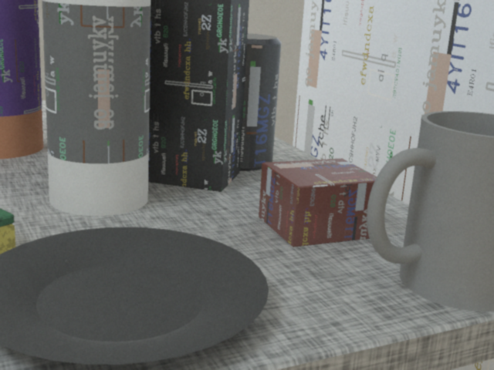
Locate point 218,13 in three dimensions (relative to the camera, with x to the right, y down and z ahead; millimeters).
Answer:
(-22, -133, 507)

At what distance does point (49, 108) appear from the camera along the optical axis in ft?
1.55

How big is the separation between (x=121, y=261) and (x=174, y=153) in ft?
0.56

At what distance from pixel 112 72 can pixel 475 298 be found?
0.910ft

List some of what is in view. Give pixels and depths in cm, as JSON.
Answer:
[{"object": "box", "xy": [316, 200], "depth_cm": 44.0}, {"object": "mug", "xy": [444, 211], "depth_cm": 36.5}]

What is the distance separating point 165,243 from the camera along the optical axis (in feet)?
1.35

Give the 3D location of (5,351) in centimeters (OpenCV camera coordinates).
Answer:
(-11.3, 7.8, 30.7)

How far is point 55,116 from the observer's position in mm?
466

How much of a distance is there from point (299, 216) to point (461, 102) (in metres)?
0.37

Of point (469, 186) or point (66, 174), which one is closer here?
point (469, 186)

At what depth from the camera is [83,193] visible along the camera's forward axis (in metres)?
0.47

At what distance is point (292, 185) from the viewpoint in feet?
1.44

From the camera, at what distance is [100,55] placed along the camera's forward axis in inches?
17.56

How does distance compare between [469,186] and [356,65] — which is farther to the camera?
[356,65]

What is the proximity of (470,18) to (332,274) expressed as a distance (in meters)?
0.42

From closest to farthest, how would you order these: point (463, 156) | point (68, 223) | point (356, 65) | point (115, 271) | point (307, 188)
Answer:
point (463, 156) → point (115, 271) → point (307, 188) → point (68, 223) → point (356, 65)

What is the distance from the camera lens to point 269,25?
2773 mm

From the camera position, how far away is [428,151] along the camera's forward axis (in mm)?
364
